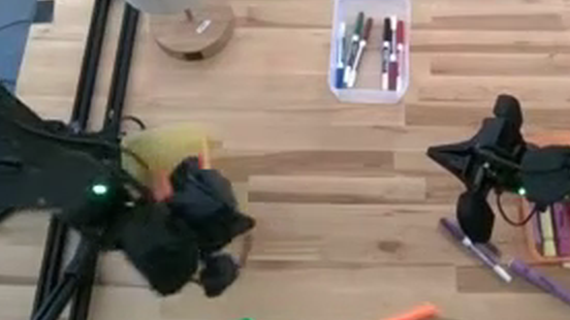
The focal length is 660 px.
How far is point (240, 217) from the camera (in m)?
0.878
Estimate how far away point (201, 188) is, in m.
0.795
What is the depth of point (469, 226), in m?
0.774
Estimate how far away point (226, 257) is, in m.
0.788
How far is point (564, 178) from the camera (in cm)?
69.4
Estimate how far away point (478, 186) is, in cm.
80.0
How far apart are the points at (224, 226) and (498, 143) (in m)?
0.359
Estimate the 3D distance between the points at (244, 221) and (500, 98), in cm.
37.6
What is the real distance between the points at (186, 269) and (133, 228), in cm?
7.3
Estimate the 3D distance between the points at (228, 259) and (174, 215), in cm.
8.2
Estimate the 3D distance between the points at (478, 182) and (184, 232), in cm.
36.1
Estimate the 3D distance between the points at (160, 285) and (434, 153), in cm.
37.0
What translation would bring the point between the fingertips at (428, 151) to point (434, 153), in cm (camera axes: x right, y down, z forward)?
0.7, 0.1, -1.3
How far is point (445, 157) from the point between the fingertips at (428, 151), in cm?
3.2
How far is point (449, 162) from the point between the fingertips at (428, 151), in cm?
4.1
